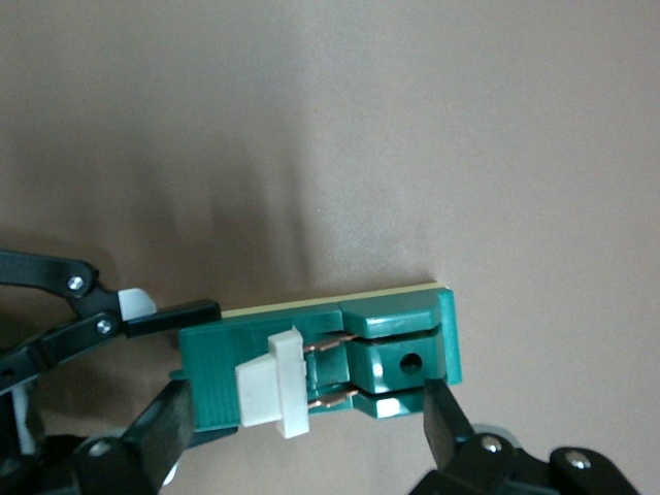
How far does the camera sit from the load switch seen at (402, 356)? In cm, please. It's about 15.3 centimeters away.
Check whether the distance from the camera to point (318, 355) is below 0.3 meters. yes
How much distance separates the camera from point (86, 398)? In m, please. It's about 0.184 meters away.
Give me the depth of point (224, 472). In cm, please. 19.5 centimeters from the camera.
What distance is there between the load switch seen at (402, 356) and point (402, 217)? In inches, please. Roughly 2.8 inches in a straight line.
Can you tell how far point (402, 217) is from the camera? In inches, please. Its depth is about 7.6 inches.
